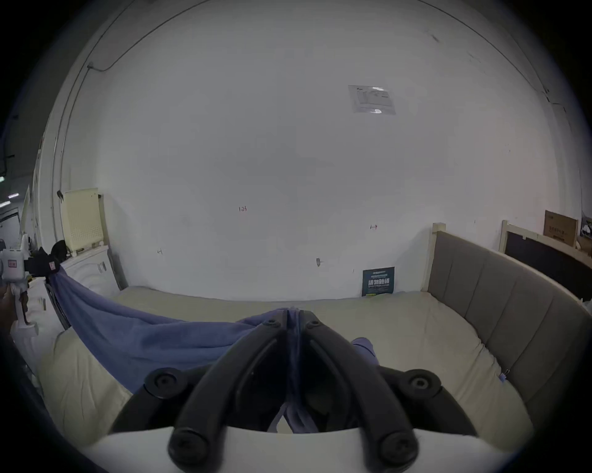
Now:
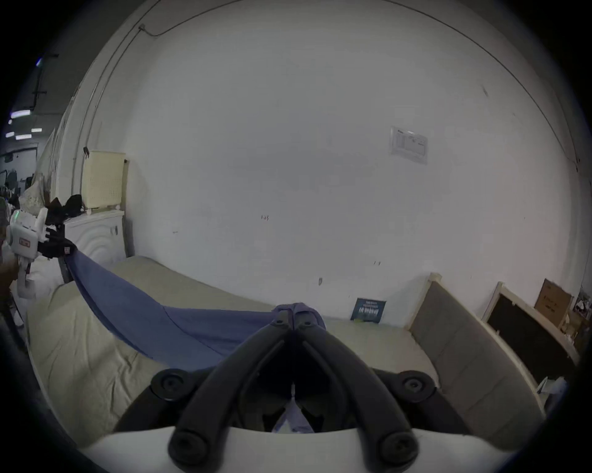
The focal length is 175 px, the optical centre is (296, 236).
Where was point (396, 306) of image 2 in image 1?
[407, 269]
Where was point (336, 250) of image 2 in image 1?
[326, 224]
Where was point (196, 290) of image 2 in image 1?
[192, 305]
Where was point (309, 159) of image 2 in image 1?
[273, 138]
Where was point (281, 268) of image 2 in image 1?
[272, 259]
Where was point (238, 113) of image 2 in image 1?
[194, 114]
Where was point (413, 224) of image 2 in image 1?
[399, 177]
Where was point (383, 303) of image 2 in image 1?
[392, 269]
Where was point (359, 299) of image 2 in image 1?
[365, 272]
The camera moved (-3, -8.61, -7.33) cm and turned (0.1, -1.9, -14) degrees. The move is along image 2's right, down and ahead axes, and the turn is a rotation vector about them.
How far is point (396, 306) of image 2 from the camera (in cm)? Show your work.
Same point in image 1: (407, 269)
Lens distortion: too large to triangulate
Depth ≈ 84.7 cm
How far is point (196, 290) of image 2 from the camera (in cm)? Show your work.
Same point in image 1: (192, 305)
Lens distortion: too large to triangulate
Depth ≈ 89.5 cm
